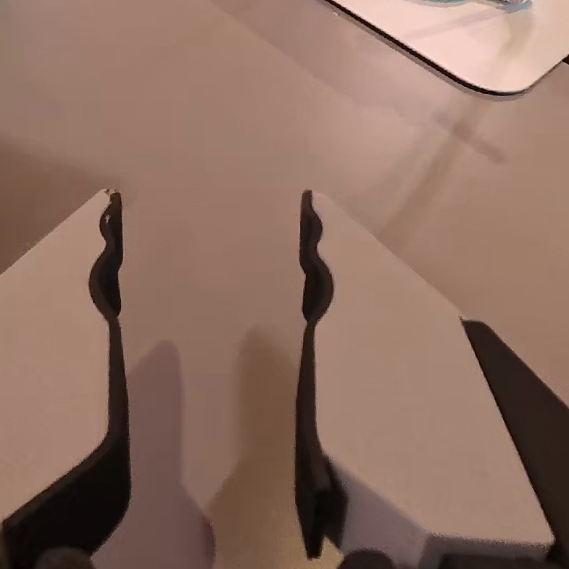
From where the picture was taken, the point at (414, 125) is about 0.307 meters away.
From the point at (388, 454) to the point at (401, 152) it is 0.238 meters.
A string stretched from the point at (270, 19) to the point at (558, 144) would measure 0.173 meters.
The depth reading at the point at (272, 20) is 0.335 meters.
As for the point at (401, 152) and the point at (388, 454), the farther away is the point at (401, 152).
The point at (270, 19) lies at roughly 0.337 meters from the camera.
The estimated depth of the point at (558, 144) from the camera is 0.325 meters.
